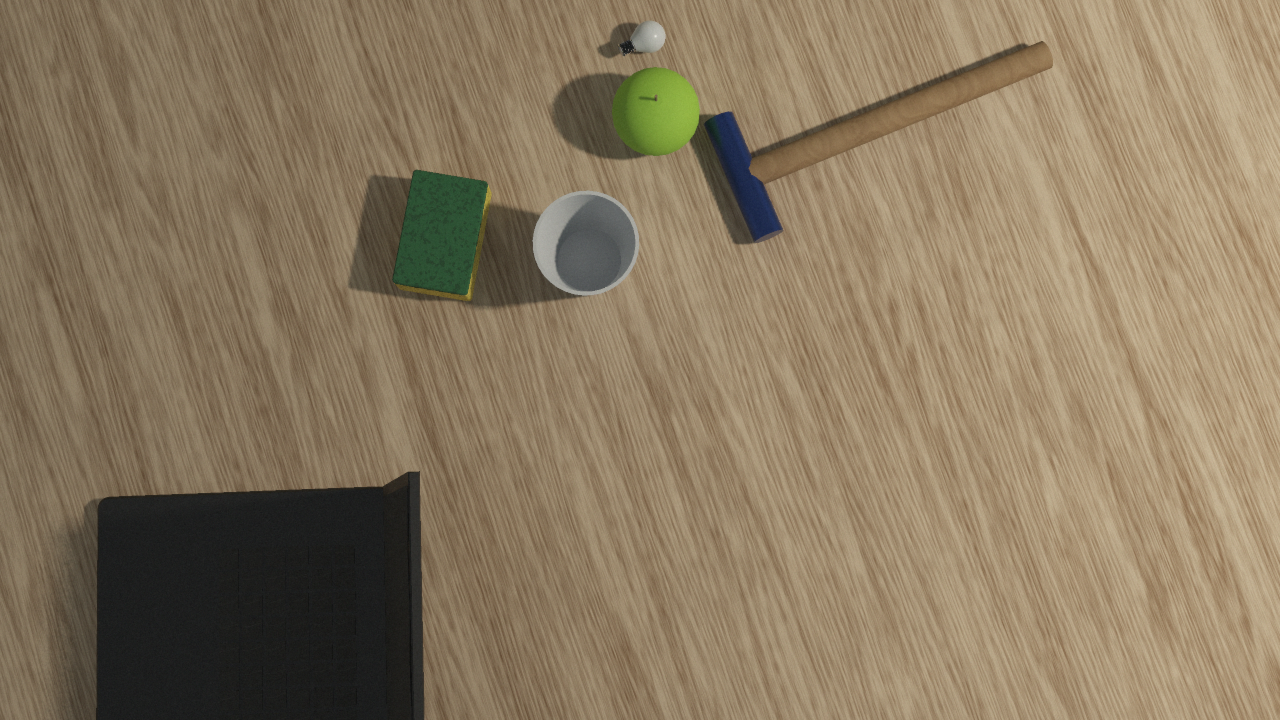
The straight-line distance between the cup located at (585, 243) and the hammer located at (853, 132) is 0.8 feet.
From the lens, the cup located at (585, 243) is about 4.1 feet away.
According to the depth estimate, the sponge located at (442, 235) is 4.0 feet from the camera.
